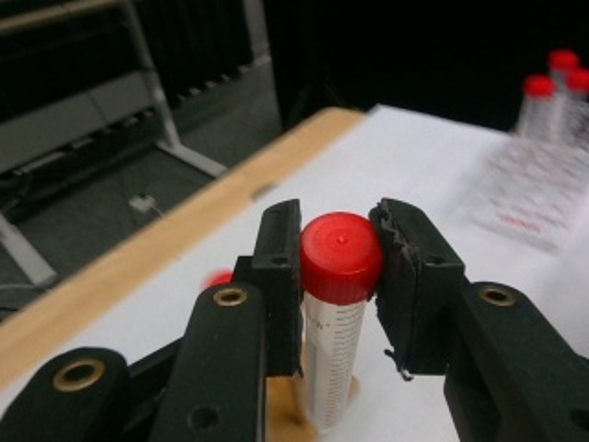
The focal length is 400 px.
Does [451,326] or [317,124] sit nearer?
[451,326]

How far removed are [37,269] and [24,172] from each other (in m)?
0.740

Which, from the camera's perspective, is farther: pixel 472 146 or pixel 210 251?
pixel 472 146

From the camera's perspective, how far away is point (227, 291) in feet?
0.233

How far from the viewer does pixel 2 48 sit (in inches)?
62.54

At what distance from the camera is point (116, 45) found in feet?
6.265

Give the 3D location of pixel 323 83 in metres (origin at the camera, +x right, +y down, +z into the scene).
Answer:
(0.112, -0.533, 1.553)

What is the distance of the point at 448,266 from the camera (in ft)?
0.234

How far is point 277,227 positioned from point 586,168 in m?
0.365

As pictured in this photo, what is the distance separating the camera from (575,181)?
33.4cm

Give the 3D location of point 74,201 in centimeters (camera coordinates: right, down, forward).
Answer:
(-91.0, -8.0, 166.5)

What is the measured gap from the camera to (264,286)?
0.076 m

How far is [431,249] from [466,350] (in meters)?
0.019

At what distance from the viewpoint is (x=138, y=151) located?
1.926 m

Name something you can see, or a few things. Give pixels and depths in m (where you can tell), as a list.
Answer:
- clear plastic rack (545,175)
- red-capped tube (335,319): 0.096 m

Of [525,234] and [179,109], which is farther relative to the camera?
[179,109]

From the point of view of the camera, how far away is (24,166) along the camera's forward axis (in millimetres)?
1855

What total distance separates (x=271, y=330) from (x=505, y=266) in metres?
0.339
